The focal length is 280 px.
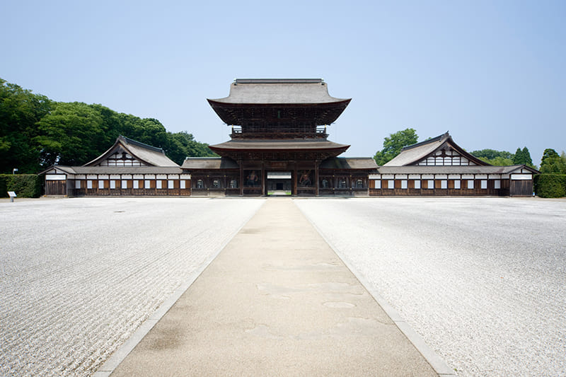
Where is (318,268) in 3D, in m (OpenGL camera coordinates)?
(0.66, -1.52, -5.25)

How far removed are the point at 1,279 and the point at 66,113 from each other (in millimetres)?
46982

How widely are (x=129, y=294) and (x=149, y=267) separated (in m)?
1.34

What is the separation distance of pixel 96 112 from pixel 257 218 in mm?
48081

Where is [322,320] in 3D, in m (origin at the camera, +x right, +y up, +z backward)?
(0.46, -1.55, -3.25)

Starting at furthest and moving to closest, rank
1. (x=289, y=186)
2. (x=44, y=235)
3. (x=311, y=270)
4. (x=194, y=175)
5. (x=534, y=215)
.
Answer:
(x=289, y=186)
(x=194, y=175)
(x=534, y=215)
(x=44, y=235)
(x=311, y=270)

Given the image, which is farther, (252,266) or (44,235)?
(44,235)

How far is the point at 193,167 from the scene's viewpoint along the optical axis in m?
32.8

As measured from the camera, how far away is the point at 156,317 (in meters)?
3.26

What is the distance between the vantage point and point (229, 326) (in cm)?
311

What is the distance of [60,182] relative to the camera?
3375 cm

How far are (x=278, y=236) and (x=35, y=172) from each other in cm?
4487

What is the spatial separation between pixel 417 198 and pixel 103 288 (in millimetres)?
33482

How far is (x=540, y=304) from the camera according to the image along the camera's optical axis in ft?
12.5

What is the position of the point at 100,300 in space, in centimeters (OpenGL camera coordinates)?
(-258, -158, -391)

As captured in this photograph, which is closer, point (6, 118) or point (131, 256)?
point (131, 256)

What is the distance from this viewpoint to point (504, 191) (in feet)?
112

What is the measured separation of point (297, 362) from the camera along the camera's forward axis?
2471mm

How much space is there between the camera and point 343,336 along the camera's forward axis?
9.52 ft

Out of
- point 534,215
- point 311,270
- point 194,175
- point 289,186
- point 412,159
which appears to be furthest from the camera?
point 289,186

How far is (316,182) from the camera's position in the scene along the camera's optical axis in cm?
3152

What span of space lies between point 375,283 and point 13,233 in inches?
462

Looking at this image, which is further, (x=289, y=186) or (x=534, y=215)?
(x=289, y=186)
